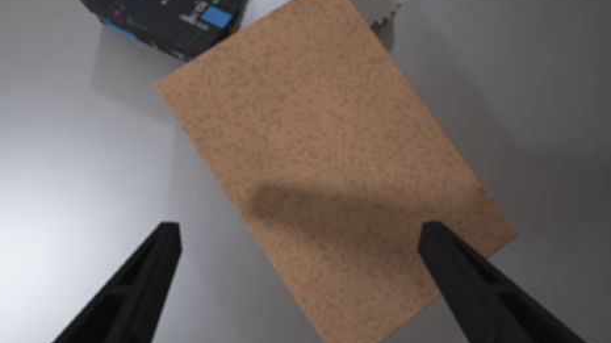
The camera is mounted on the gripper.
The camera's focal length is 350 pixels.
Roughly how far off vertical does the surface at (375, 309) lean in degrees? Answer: about 90°
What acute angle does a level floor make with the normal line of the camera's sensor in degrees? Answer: about 81°
